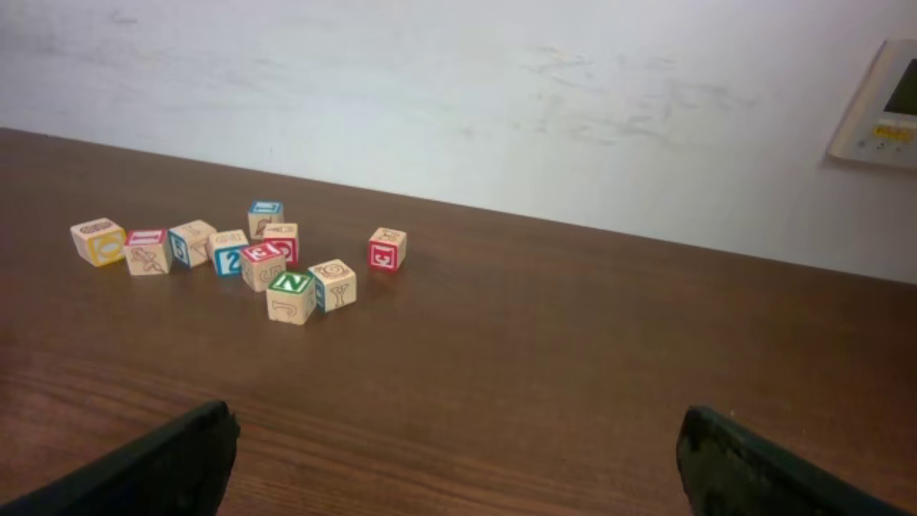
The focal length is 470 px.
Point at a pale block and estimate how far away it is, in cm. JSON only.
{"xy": [335, 277], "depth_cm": 39.3}
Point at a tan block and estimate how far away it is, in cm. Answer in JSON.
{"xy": [96, 235], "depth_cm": 40.6}
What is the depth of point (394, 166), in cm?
62.7
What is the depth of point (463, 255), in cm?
51.7
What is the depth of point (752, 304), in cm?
50.1
